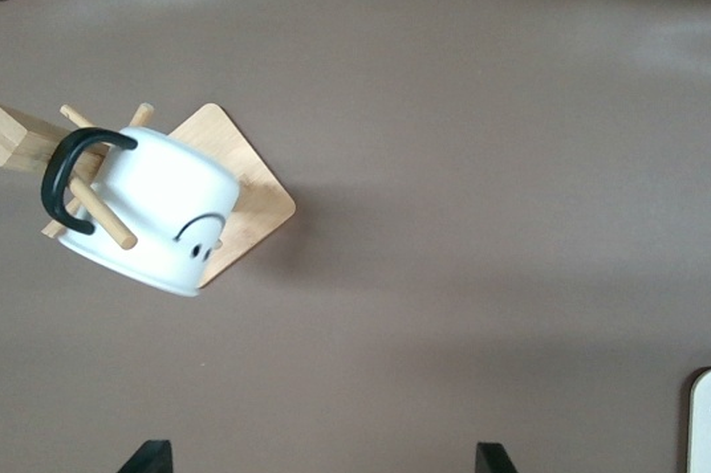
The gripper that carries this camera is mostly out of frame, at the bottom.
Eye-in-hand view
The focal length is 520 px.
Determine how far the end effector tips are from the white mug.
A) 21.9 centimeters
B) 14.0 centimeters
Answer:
A) 21.9 centimeters
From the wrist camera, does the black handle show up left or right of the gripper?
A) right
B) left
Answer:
B) left
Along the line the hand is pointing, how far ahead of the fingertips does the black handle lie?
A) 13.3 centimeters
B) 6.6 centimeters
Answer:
A) 13.3 centimeters
